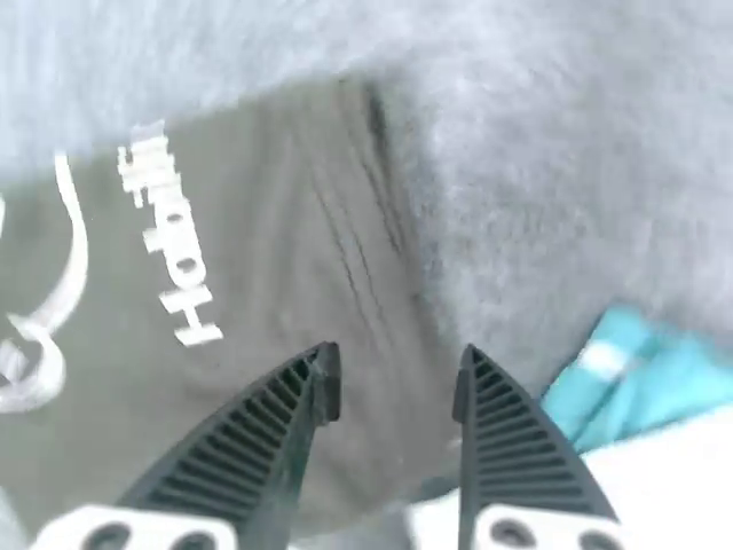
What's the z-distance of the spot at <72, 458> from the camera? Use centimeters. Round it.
About 21 cm from the camera.
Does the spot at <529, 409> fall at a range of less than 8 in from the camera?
Yes.
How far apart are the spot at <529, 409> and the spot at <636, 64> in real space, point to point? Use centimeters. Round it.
It comes to 17 cm.
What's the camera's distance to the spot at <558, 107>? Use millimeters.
Maybe 210 mm.
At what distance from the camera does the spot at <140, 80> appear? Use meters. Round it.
About 0.19 m from the camera.
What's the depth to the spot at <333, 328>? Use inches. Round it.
Maybe 8 in.
